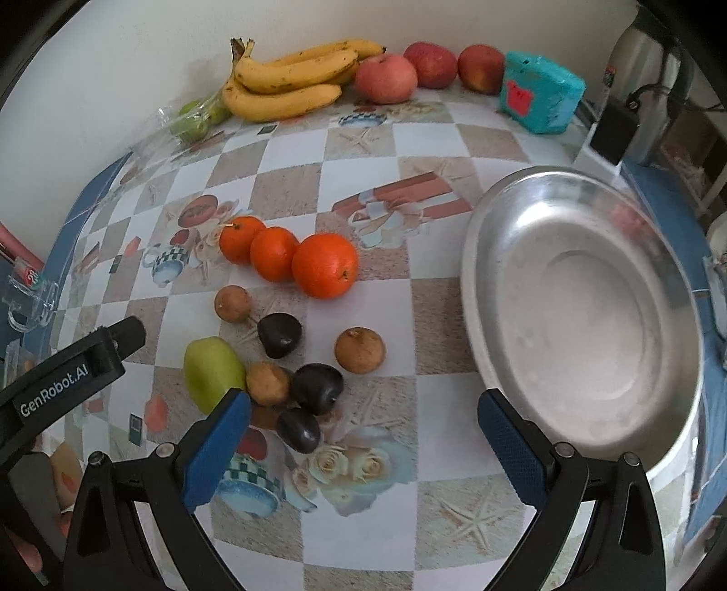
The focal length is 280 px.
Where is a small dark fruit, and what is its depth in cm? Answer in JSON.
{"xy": [278, 331], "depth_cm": 15.3}
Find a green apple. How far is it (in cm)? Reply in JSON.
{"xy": [213, 368], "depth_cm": 13.5}
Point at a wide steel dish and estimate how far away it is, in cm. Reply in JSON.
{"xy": [581, 318], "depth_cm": 14.9}
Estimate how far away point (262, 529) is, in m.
0.126
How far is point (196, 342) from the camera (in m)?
0.143
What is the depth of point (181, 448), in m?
0.063
